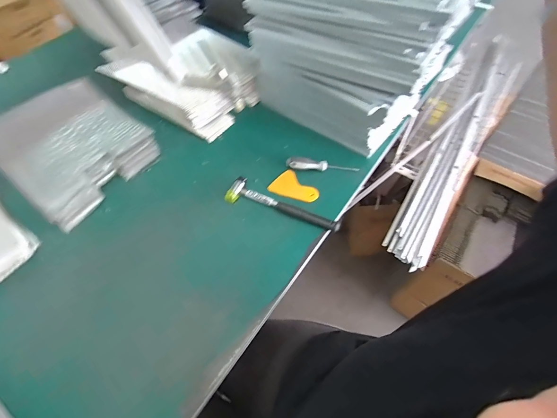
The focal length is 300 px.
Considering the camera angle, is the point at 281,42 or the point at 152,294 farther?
the point at 152,294

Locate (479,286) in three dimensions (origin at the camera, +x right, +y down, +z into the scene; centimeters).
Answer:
(21.5, 8.3, 32.3)

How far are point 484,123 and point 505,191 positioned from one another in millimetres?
253

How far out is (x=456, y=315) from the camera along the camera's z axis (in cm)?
31.1

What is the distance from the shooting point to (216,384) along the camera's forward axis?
0.463 meters

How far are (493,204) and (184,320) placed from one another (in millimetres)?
1075

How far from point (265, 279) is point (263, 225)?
0.131 metres

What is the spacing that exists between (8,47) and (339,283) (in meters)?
2.425

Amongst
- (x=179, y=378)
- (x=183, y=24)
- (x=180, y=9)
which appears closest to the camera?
(x=179, y=378)

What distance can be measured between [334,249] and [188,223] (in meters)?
0.735

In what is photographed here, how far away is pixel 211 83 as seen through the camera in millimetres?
313

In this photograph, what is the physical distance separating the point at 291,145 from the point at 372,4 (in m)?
0.348

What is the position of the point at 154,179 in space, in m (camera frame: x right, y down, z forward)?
(-0.293, -0.069, 0.714)

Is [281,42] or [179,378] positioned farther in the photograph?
[179,378]

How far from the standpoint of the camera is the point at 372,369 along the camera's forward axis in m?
0.316

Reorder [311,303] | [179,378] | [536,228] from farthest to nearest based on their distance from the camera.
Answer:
[311,303]
[179,378]
[536,228]

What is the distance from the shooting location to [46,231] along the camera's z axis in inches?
24.40

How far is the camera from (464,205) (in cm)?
107.5

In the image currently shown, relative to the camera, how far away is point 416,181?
89.1 centimetres

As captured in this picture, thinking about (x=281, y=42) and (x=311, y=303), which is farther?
(x=311, y=303)

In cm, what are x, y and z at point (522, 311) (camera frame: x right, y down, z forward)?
(20.2, 8.5, 24.9)

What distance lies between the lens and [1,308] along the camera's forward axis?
1.807ft

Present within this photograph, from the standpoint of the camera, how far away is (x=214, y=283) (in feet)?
2.422
